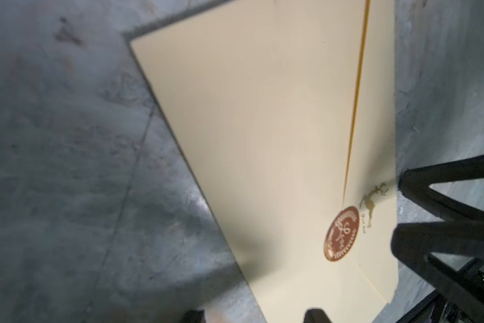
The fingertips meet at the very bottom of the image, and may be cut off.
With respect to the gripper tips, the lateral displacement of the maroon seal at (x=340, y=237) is 5cm right.
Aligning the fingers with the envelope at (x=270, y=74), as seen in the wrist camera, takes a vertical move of 8cm up.
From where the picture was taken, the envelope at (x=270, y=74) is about 9cm away.
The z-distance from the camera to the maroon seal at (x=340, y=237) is 14cm.
